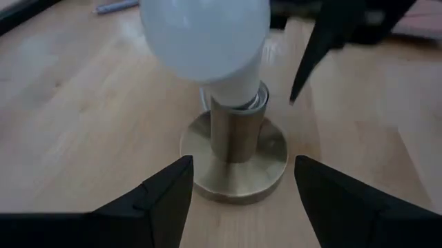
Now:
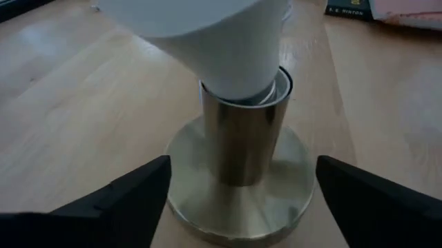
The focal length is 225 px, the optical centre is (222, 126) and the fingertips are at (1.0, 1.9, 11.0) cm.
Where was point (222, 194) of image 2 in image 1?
[224, 169]
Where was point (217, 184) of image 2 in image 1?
[221, 163]
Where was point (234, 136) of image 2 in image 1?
[231, 130]
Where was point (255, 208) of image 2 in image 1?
[246, 176]
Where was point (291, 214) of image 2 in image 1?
[271, 179]
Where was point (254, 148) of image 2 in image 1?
[246, 139]
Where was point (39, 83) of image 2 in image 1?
[65, 88]
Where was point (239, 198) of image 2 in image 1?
[235, 171]
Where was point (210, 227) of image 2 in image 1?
[217, 190]
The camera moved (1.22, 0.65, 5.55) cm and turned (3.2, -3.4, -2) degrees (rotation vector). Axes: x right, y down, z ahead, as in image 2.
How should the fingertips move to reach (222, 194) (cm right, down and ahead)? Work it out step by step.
Same point in image 1: (224, 169)
Lens distortion: small
Corrected for the turn = (224, 169) rotated by (-3.2, 3.4, 2) degrees = (236, 183)
Disparity in x = 236 − 222 = 14 px
Pixels from centre = 236 − 222 = 14 px
Depth = (focal length × move right − pixels from centre × move ahead) ÷ disparity = (225 × 1.22 − 14 × 5.55) ÷ 14 = (274.5 − 77.7) ÷ 14 = 196.8 ÷ 14 = 14.1 cm
Right of the camera = (x − centre x) × depth ÷ focal length = (222 − 222) × 14.1 ÷ 225 = 0.0 cm
Down from the camera = (y − centre y) × depth ÷ focal length = (194 − 126) × 14.1 ÷ 225 = 4.3 cm
Offset = (right, down, depth) − fingertips = (0.0, 4.3, 14.1) − (1.0, 1.9, 11.0) = (-1.0, 2.4, 3.1) cm
Between the fingers? no
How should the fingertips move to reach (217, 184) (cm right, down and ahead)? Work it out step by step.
Same point in image 1: (221, 163)
Lens distortion: small
Corrected for the turn = (221, 163) rotated by (-3.2, 3.4, 2) degrees = (233, 176)
Disparity in x = 233 − 217 = 16 px
Pixels from centre = 233 − 222 = 11 px
Depth = (focal length × move right − pixels from centre × move ahead) ÷ disparity = (225 × 1.22 − 11 × 5.55) ÷ 16 = (274.5 − 61.05) ÷ 16 = 213.45 ÷ 16 = 13.3 cm
Right of the camera = (x − centre x) × depth ÷ focal length = (217 − 222) × 13.3 ÷ 225 = -0.3 cm
Down from the camera = (y − centre y) × depth ÷ focal length = (184 − 126) × 13.3 ÷ 225 = 3.4 cm
Offset = (right, down, depth) − fingertips = (-0.3, 3.4, 13.3) − (1.0, 1.9, 11.0) = (-1.3, 1.5, 2.3) cm
Between the fingers? no
